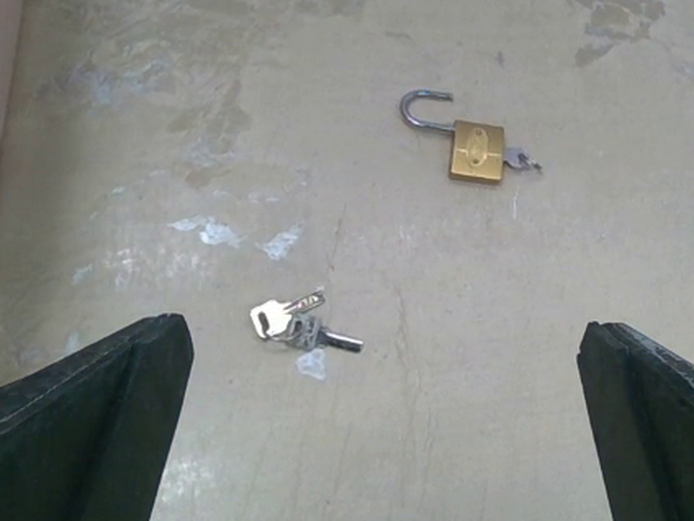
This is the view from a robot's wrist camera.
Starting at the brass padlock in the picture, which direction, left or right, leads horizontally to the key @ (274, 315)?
Left.
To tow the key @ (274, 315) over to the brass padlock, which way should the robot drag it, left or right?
Right.
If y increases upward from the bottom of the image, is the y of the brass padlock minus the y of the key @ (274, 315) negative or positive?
Positive.
